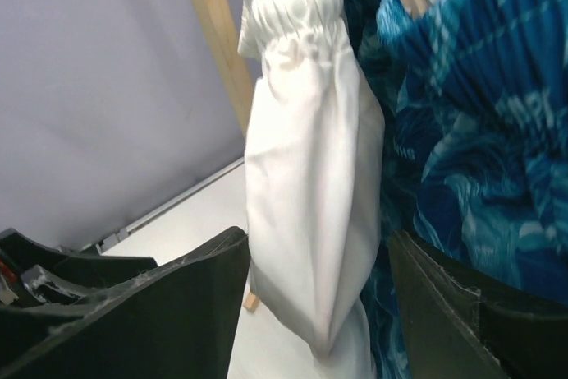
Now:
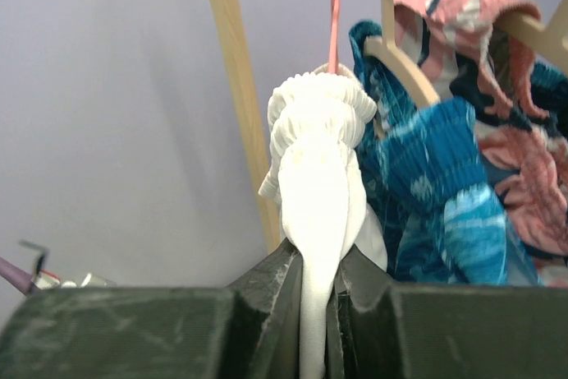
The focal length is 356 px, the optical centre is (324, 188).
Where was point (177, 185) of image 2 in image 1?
[129, 39]
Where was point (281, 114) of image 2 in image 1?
moved
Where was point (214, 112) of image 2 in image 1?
out of view
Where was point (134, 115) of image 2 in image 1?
out of view
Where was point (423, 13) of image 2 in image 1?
out of view
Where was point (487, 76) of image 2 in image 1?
out of view
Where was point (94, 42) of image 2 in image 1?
out of view
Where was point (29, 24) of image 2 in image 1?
out of view
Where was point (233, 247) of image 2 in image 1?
[215, 114]
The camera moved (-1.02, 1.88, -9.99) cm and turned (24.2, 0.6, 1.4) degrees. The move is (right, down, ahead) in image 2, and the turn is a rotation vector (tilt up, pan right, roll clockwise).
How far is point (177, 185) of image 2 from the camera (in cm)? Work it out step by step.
Same point in image 1: (129, 39)
Lens distortion: small
With the camera's turn undone = (129, 39) rotated by (-24.2, -0.6, -1.4) degrees = (137, 201)
Disparity in x = 137 - 177 = -40 px
Pixels from centre = 137 - 324 = -187 px
Depth = (focal length * move right - pixels from centre * move ahead) / disparity = (356 * (-1.02) - (-187) * (-9.99)) / (-40) = (-363.12 - 1868.13) / (-40) = -2231.25 / (-40) = 55.8 cm
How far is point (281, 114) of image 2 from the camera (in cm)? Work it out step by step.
Same point in image 1: it moved, so can't triangulate
Depth by eye ≈ 13.7 cm
